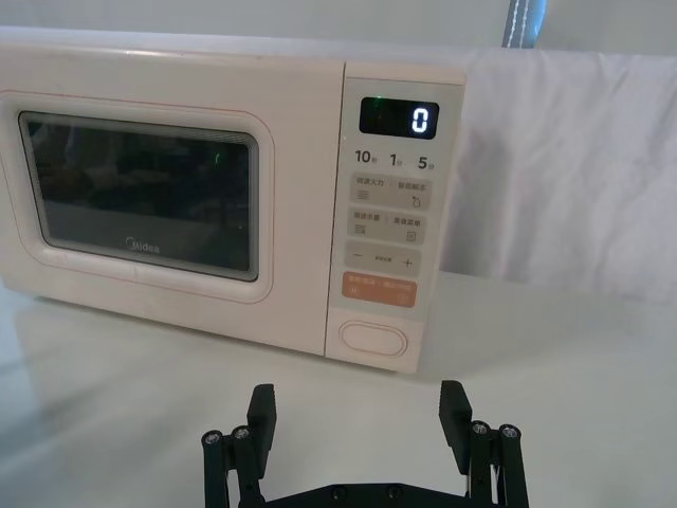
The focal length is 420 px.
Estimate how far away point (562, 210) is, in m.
0.61
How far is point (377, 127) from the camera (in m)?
0.29
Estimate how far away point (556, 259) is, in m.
0.63
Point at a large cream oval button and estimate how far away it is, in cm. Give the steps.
Position in the image: (370, 338)
Edges: (339, 332), (407, 344)
Apparent size = sqrt((407 - 339)**2 + (344 - 332)**2) = 69 px
Physical size ~ 5.7 cm
Distance = focal length * physical size / apparent size = 420 * 5.7 / 69 = 34.7 cm
